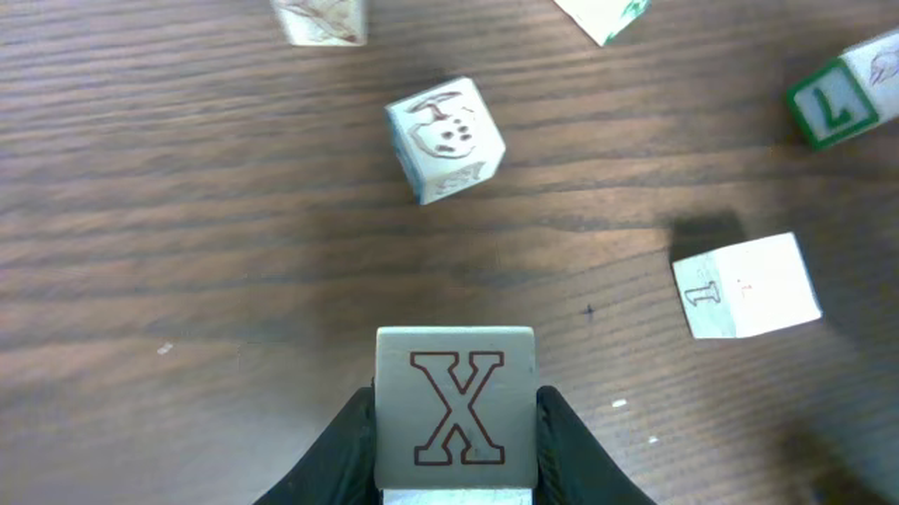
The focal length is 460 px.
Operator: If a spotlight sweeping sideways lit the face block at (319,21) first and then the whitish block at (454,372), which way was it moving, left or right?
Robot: right
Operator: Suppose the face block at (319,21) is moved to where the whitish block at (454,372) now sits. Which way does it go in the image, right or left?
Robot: right
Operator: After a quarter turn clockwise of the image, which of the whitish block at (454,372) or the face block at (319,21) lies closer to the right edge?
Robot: the face block
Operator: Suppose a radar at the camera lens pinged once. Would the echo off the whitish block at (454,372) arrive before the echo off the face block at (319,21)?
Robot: yes
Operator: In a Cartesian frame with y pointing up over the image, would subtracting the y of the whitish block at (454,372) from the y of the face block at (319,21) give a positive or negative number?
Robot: positive
